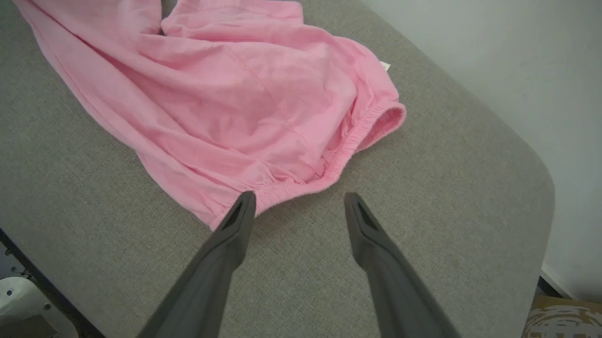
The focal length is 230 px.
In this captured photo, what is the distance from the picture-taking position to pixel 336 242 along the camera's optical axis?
0.722 feet

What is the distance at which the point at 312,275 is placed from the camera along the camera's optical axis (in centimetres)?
21.0

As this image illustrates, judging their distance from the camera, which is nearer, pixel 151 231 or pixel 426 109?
pixel 151 231

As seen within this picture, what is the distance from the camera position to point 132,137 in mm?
187

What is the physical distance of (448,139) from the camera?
0.949ft

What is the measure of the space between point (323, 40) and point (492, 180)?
0.896ft

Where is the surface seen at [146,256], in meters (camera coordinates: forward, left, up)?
(0.196, 0.132, -0.077)

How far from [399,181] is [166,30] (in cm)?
27.9

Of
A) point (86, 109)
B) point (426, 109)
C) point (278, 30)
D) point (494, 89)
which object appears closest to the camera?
point (86, 109)

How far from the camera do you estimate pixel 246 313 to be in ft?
0.648

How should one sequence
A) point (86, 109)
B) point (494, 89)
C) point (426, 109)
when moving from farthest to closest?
1. point (494, 89)
2. point (426, 109)
3. point (86, 109)

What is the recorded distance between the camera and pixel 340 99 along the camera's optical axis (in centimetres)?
22.9

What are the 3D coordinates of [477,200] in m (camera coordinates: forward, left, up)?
(0.272, -0.213, -0.039)

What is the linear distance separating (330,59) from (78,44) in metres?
0.237

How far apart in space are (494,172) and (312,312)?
11.31 inches

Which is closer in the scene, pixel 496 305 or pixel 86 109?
pixel 86 109

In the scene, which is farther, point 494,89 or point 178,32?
point 494,89

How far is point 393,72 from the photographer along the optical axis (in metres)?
0.303

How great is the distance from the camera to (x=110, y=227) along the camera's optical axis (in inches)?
7.75

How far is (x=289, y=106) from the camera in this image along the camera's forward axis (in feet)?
0.716

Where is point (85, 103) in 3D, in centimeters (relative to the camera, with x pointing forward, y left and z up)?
(19.1, 18.2, 5.5)

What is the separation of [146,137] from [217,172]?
0.066 meters

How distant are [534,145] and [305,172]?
0.516 m
